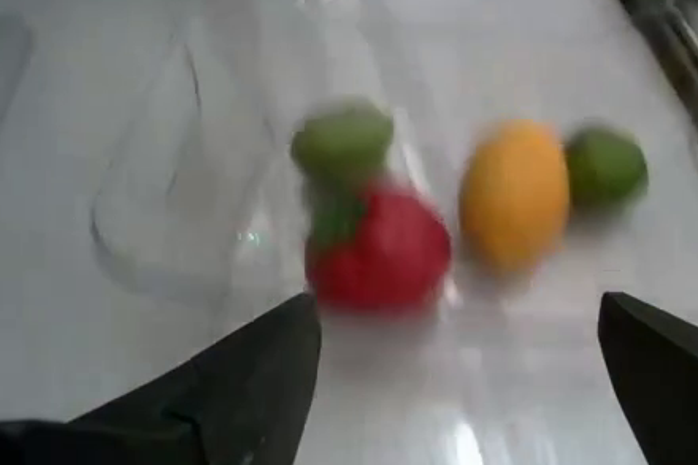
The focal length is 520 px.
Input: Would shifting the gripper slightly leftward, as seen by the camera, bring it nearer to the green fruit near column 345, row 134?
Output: yes
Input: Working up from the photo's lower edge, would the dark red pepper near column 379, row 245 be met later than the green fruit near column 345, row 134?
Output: no
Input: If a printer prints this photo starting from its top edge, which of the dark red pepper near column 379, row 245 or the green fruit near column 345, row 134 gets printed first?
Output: the green fruit
